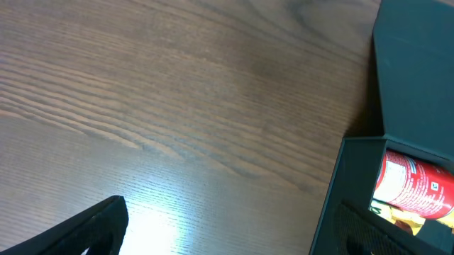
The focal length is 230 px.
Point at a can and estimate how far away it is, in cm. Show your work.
Position in the image: (415, 183)
Edges: (410, 211), (426, 163)
Size in pixels = sqrt((426 - 410)^2 + (211 - 163)^2) = 51 px
Physical size: about 6.1 cm
Depth = focal length * physical size / size in pixels = 230 * 6.1 / 51 = 27.5 cm
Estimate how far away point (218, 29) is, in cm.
32.4
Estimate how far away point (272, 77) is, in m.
0.324
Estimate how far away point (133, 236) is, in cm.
30.4
